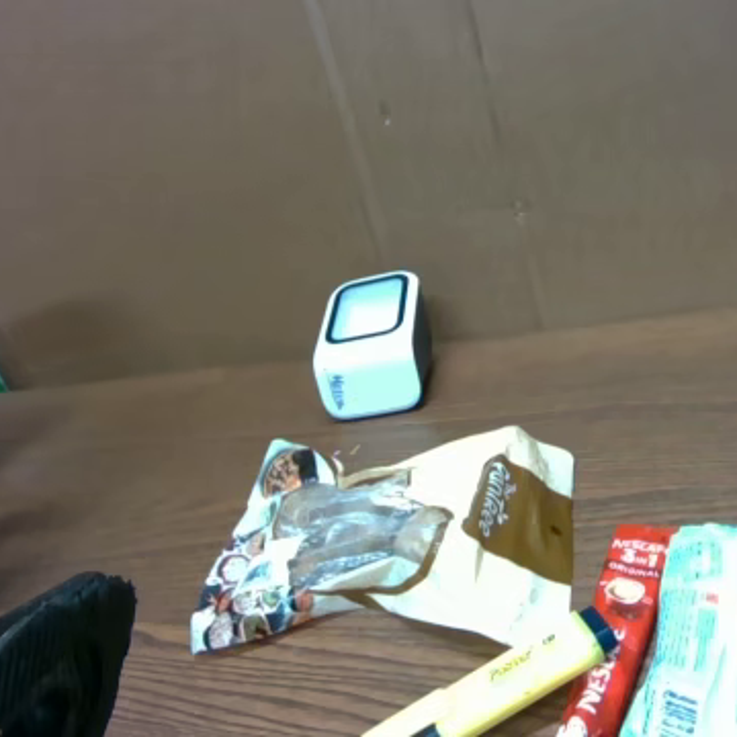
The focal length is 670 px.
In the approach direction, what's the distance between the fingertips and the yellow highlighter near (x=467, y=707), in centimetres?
approx. 11.7 cm
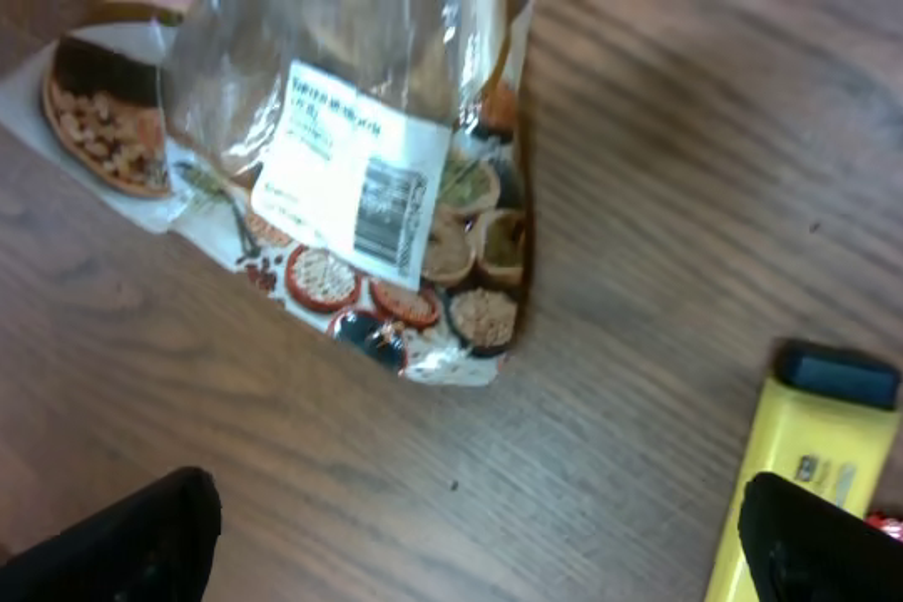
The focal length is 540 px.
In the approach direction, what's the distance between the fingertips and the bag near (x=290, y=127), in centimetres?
approx. 6.2 cm
